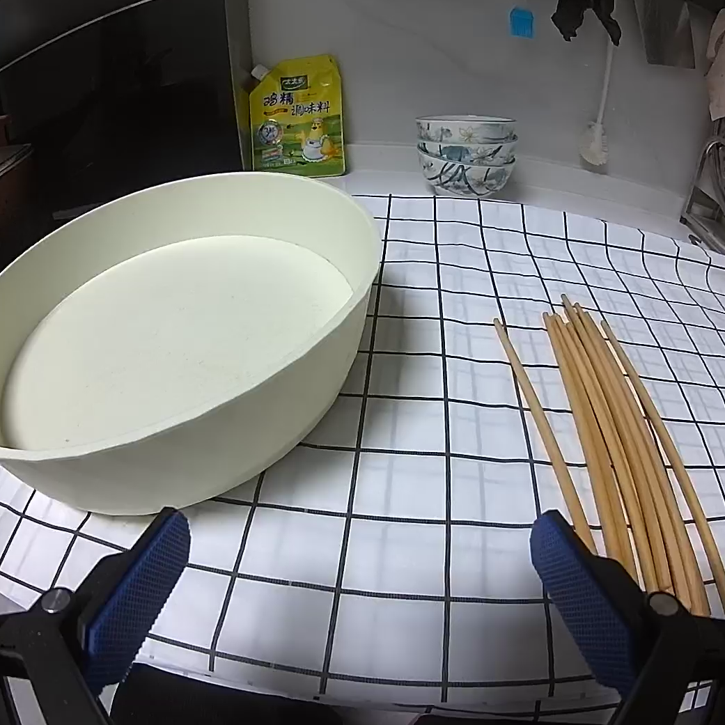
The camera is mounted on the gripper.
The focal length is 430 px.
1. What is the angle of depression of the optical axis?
43°
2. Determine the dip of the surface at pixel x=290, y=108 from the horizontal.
72°
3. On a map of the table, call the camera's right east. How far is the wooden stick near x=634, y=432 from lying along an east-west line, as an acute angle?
75°
